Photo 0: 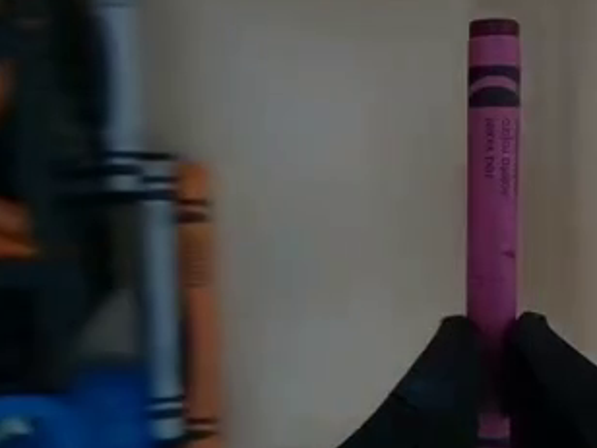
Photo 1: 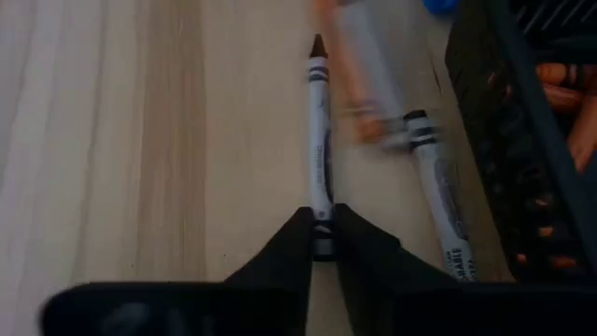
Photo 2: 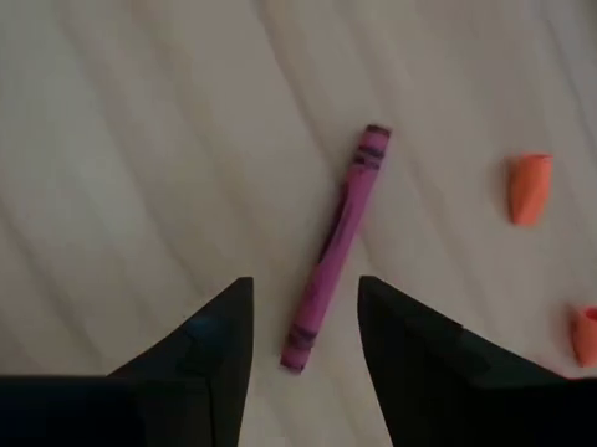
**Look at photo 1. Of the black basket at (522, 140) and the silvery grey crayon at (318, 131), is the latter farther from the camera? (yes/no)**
Yes

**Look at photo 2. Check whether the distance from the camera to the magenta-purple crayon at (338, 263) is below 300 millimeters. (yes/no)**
Yes

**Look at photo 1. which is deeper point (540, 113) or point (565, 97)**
My answer is point (565, 97).

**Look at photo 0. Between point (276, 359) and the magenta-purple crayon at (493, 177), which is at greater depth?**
Farther: point (276, 359)

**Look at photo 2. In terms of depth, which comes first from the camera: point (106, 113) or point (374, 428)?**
Point (106, 113), by the look of it.

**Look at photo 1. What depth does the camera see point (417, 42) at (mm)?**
I'd say 121 millimeters.

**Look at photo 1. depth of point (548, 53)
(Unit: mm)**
Looks like 111 millimeters.

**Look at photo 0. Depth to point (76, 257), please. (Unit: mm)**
About 146 millimeters.

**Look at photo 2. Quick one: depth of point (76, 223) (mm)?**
It's 115 millimeters away.

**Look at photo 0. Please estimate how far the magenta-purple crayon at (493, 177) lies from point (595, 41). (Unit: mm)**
Just about 90 millimeters.

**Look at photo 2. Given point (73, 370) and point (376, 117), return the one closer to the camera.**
Point (73, 370) is in front.

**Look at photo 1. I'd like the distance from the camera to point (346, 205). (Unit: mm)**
Its depth is about 105 millimeters.

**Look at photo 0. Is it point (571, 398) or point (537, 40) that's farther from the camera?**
I'd go with point (537, 40).

